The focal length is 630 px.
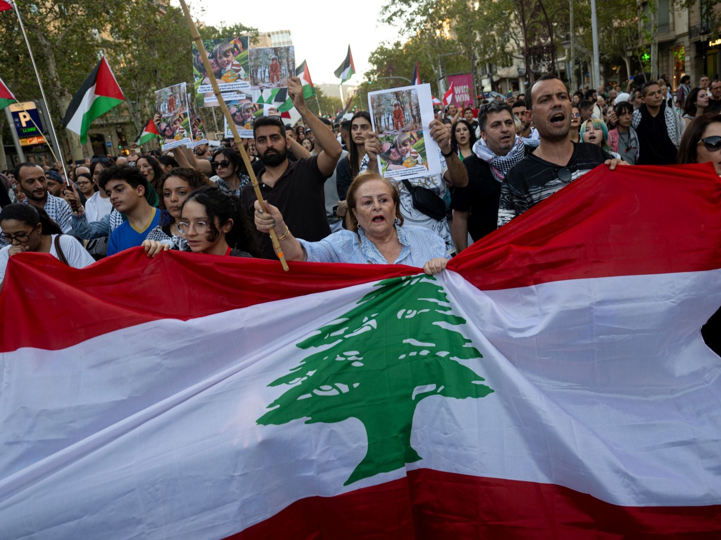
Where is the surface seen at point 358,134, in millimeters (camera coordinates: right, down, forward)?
(-14, -1151, 5313)

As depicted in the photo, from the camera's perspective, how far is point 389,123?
12.8 feet

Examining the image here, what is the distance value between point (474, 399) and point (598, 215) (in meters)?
1.01

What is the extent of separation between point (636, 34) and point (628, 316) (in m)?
47.6

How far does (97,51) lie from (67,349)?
2953 cm

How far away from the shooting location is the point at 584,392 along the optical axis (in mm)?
2624

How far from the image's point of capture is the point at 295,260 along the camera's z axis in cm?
309

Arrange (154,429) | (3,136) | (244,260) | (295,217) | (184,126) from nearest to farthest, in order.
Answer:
(154,429) → (244,260) → (295,217) → (184,126) → (3,136)

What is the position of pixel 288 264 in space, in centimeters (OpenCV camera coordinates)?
(-34, -2, 294)

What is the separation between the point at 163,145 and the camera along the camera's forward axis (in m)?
6.05

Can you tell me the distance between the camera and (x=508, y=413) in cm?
257

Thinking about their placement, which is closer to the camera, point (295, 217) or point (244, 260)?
point (244, 260)

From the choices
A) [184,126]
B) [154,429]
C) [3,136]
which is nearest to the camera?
[154,429]

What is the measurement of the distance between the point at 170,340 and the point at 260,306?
424mm

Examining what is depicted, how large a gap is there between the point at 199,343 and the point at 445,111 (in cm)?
1813

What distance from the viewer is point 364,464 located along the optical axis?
2.55m

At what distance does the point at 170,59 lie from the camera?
41794 mm

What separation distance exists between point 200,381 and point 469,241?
2.56 meters

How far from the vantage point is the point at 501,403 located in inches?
102

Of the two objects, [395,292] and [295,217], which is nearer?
[395,292]

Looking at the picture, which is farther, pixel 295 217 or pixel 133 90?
pixel 133 90

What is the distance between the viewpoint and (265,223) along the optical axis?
2850 millimetres

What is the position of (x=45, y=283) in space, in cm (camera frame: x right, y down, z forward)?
(-142, 6, 283)
